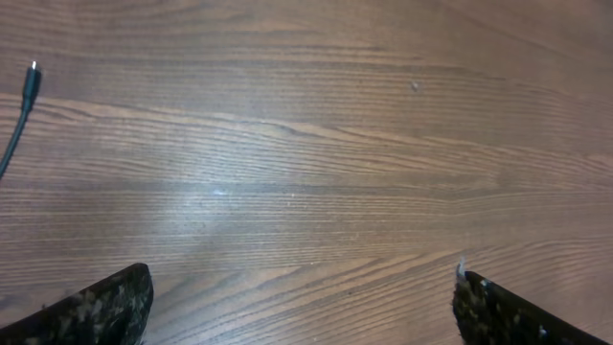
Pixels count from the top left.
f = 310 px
The camera sees the spot at pixel (79, 315) at a depth of 6.6 cm.
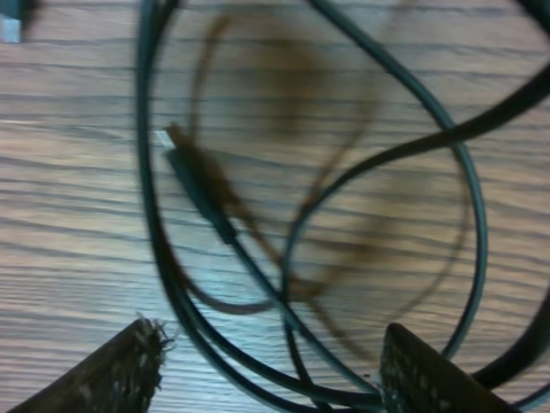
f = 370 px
The camera sees the spot at pixel (367, 387) at a depth of 16.0 cm.
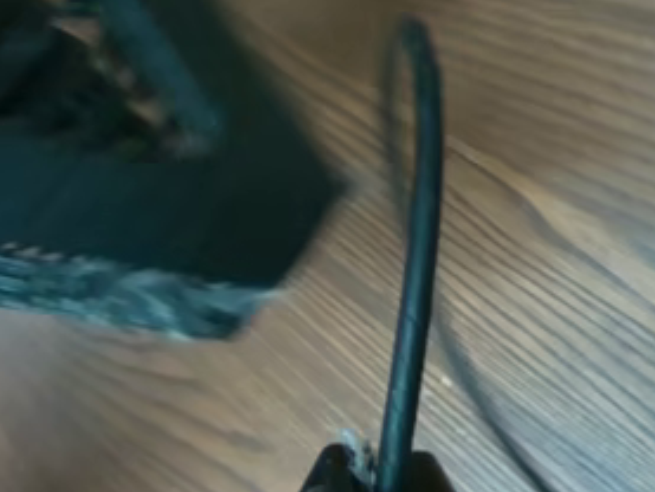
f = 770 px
The camera sees the spot at pixel (8, 169) at a depth of 7.3 cm.
